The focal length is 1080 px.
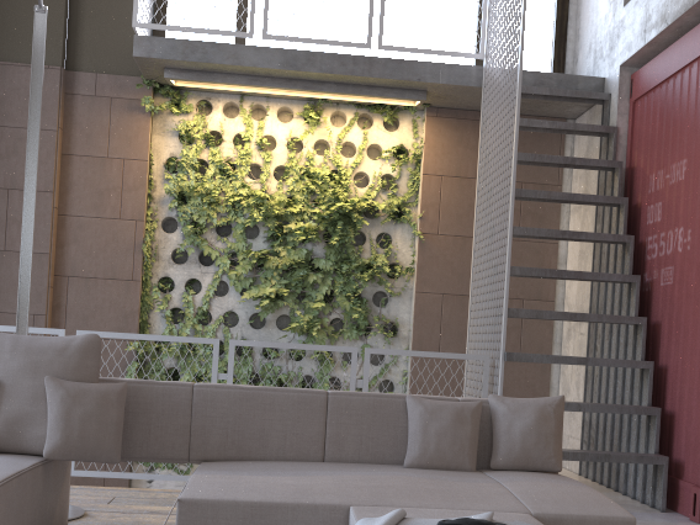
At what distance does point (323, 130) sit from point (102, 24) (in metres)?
2.01

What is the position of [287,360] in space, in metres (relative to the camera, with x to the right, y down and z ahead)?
(-0.53, 0.84, 9.27)

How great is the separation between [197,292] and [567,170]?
3373 millimetres

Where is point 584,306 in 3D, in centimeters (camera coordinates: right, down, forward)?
(189, 35, 865)

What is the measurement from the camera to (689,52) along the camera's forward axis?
7.04 metres

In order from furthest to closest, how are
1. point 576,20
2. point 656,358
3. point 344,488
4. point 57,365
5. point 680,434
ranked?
point 576,20 > point 656,358 > point 680,434 > point 57,365 > point 344,488

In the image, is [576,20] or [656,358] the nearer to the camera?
[656,358]

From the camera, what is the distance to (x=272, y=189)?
9.37 metres

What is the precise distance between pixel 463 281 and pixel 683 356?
279 centimetres

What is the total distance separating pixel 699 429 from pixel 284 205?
423 centimetres

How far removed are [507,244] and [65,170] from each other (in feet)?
13.1

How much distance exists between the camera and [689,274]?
6742 millimetres

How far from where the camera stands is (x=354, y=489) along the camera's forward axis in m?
4.13

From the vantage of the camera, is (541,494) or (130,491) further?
(130,491)

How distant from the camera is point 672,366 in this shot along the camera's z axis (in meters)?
6.91

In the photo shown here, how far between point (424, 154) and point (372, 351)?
8.86ft

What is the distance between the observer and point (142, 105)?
30.0 ft

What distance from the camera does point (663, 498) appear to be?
651 centimetres

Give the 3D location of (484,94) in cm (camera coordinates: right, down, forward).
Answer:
(103, -127, 832)

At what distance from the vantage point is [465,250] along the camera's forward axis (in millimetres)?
9252

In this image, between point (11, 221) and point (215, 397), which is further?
point (11, 221)

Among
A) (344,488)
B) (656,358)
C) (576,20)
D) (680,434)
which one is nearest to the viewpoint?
(344,488)

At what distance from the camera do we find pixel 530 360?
22.6 feet
